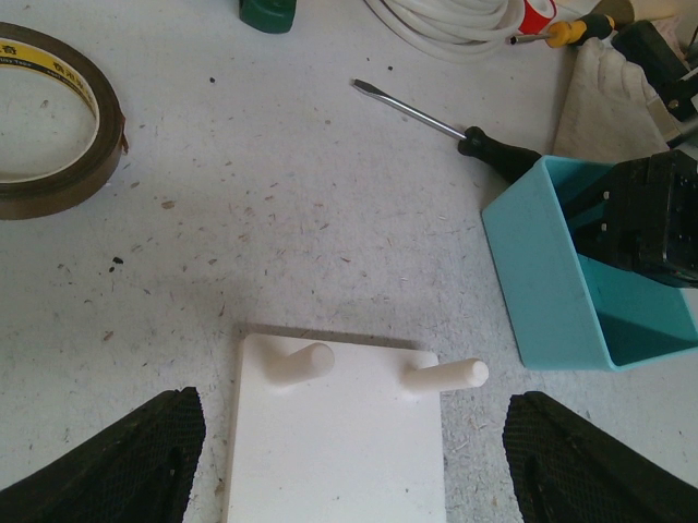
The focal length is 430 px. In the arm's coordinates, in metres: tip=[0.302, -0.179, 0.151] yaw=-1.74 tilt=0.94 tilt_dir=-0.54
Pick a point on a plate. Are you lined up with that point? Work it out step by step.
Plate: at (337, 447)
Where the gripper would land if it went straight down: (243, 433)
Error right in the image: about 0.049 m
Error up in the image: about -0.007 m
Image right, in the arm's axes = (cos(yaw), sin(yaw)) = (cos(-1.74), sin(-1.74)) = (-0.168, -0.986)
Image up, in the arm's axes = (-sin(yaw), cos(yaw)) = (0.986, -0.168)
Move = error right * image right + error up * image up = 0.049 * (-0.168, -0.986) + (-0.007) * (0.986, -0.168) = (-0.015, -0.047) m
Target = tip + move = (0.302, -0.179) + (-0.015, -0.047) = (0.287, -0.226) m
Length of the move = sqrt((-0.015)^2 + (-0.047)^2) = 0.049 m
Lined up (within 0.02 m)? 0.049 >= 0.02, so no
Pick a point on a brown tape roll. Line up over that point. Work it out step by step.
Brown tape roll: at (49, 121)
Where the gripper would land if it went straight down: (243, 433)
Error right in the image: about -0.115 m
Error up in the image: about 0.153 m
Image right, in the arm's axes = (cos(yaw), sin(yaw)) = (cos(-1.74), sin(-1.74)) = (-0.168, -0.986)
Image up, in the arm's axes = (-sin(yaw), cos(yaw)) = (0.986, -0.168)
Move = error right * image right + error up * image up = -0.115 * (-0.168, -0.986) + 0.153 * (0.986, -0.168) = (0.170, 0.088) m
Target = tip + move = (0.302, -0.179) + (0.170, 0.088) = (0.472, -0.091) m
Length of the move = sqrt(0.170^2 + 0.088^2) = 0.191 m
Lined up to begin with (within 0.02 m)? 0.191 >= 0.02, so no
